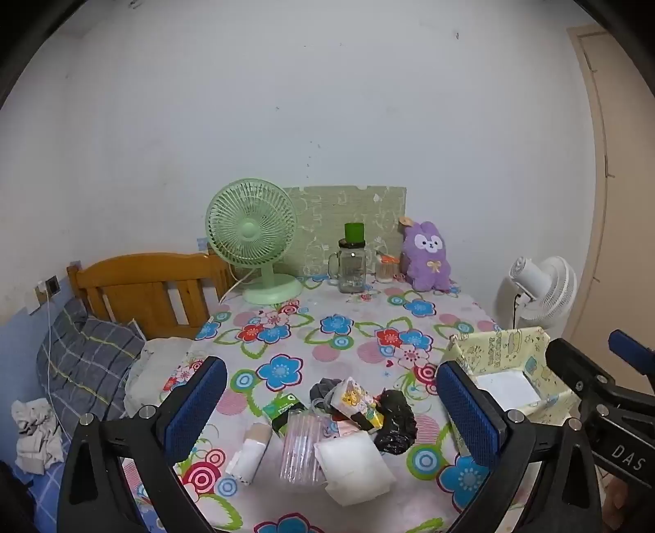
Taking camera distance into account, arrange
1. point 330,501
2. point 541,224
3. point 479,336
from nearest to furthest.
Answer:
1. point 330,501
2. point 479,336
3. point 541,224

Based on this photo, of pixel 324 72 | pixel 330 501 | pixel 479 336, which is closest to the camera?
pixel 330 501

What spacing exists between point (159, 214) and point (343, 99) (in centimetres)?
72.0

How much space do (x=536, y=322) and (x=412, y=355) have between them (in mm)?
614

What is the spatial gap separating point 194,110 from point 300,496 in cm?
98.0

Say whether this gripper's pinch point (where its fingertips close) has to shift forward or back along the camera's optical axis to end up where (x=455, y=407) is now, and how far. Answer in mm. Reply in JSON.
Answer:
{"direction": "back", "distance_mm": 43}

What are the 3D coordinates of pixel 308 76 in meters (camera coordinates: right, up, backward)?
(-0.064, 0.633, -0.562)

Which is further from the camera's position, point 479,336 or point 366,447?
point 479,336

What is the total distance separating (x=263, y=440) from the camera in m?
0.283

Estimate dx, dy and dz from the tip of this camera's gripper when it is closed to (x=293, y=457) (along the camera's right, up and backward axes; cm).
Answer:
(-4.2, -16.3, -11.1)

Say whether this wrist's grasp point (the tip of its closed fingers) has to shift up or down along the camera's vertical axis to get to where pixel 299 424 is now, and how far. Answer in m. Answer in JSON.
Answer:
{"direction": "down", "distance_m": 0.134}

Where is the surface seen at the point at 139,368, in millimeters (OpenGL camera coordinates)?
(-628, -270, -622)

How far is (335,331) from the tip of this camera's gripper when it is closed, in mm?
412

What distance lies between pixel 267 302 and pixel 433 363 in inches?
17.42

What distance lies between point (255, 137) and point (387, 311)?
630mm

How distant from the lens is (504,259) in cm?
82.0

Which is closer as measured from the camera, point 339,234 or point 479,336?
point 479,336

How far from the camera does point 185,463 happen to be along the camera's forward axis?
9.42 inches

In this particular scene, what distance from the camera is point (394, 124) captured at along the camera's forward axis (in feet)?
2.081

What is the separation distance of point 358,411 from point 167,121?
3.181 ft

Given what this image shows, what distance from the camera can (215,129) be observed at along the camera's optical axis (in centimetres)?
61.8

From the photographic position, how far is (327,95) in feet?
1.948

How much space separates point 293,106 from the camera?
1.990ft

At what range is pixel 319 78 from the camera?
1.862ft

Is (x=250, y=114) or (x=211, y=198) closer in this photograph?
(x=250, y=114)

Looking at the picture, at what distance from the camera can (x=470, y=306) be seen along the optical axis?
0.606 meters

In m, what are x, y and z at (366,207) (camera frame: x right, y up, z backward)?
(0.111, 0.244, -0.749)
